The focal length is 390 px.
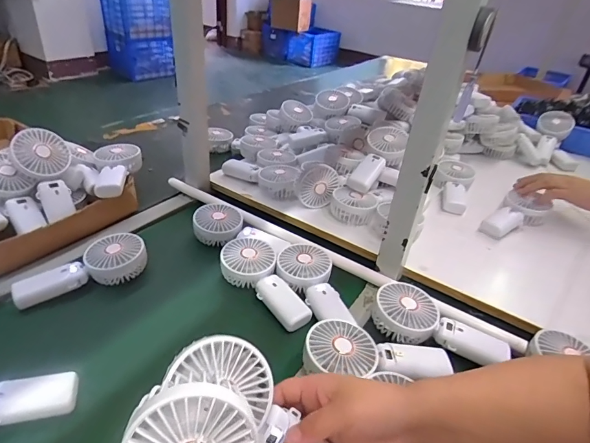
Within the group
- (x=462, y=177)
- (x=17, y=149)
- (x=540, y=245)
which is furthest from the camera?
(x=462, y=177)

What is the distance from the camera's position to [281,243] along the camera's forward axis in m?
0.659

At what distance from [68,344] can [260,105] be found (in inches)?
39.72

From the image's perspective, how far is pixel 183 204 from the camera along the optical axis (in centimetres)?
79.6

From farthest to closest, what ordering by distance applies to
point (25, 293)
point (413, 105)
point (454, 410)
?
point (413, 105) > point (25, 293) > point (454, 410)

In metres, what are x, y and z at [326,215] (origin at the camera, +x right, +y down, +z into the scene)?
(0.059, -0.012, 0.738)

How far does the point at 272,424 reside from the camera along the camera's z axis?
330mm

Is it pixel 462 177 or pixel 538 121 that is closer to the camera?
pixel 462 177

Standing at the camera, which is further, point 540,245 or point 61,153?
point 540,245

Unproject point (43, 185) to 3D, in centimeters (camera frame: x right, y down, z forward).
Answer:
(-42.1, -6.0, 64.7)

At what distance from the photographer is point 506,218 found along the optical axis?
74.8 cm

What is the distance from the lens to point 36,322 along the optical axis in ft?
1.757

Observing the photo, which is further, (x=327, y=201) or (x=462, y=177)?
(x=462, y=177)

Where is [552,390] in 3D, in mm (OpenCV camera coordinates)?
(236, 154, 358)

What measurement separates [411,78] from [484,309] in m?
0.788

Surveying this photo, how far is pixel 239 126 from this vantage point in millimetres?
1255

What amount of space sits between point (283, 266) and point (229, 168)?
327mm

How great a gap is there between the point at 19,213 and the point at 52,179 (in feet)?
0.243

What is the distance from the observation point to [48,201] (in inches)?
25.35

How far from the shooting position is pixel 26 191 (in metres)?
0.644

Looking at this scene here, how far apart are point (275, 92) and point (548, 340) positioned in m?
1.164

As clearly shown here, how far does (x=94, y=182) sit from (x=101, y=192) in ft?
0.164

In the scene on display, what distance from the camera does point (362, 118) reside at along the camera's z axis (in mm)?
957
